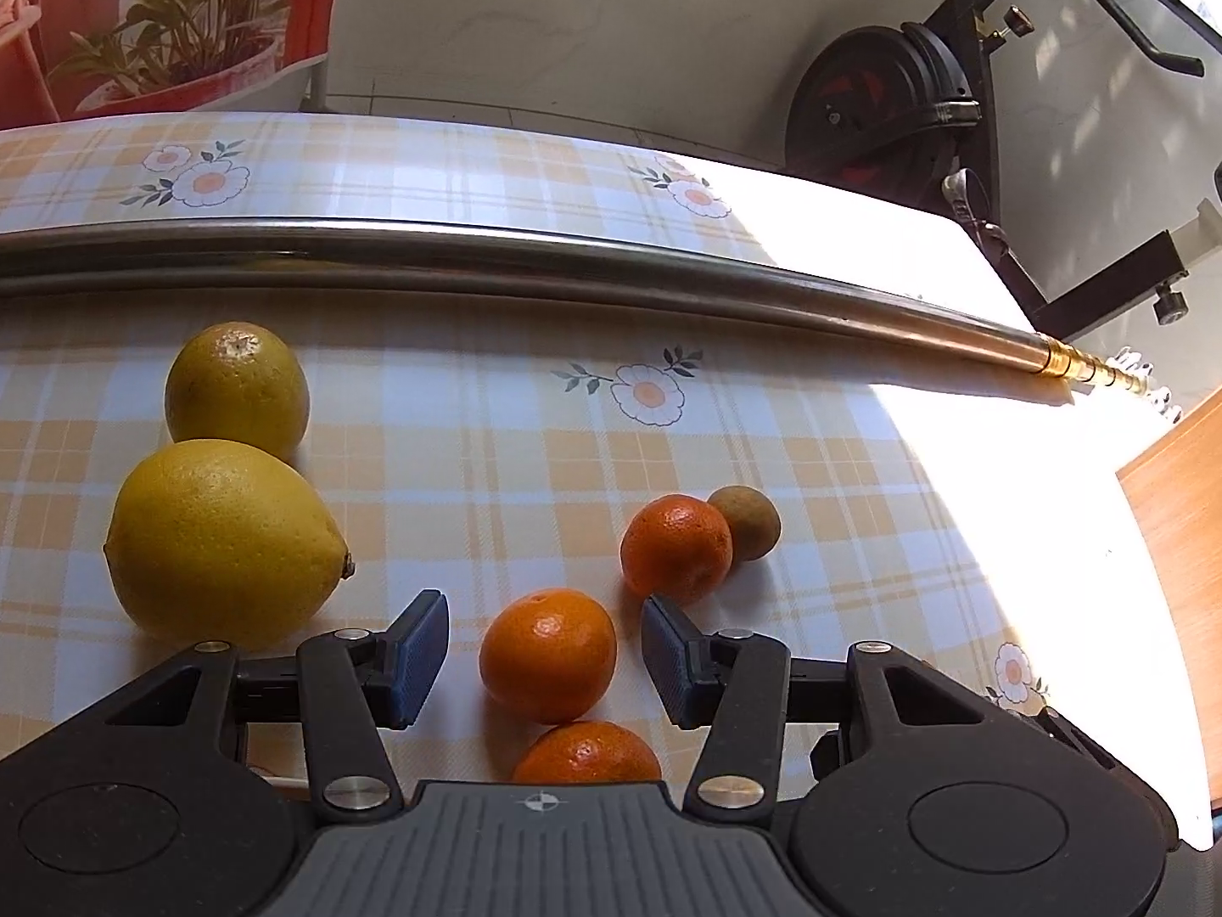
If the robot pushed the lemon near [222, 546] sideways toward the orange near [547, 653], would it push to the right or left, as seen by the camera?
Answer: right
If the lemon and the orange near [547, 653] swapped places, which way would the orange near [547, 653] have to move across the image, left or right?
Answer: left
